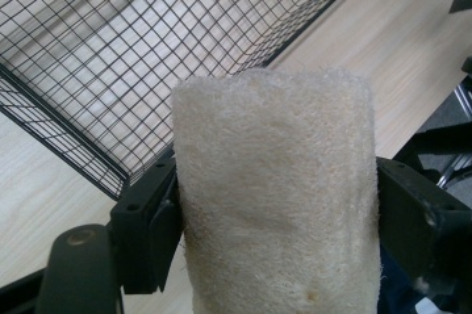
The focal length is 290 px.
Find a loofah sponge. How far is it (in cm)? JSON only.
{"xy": [274, 128], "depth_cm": 6.8}
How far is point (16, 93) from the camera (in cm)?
22.0
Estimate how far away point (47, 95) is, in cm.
23.1
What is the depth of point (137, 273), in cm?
6.8
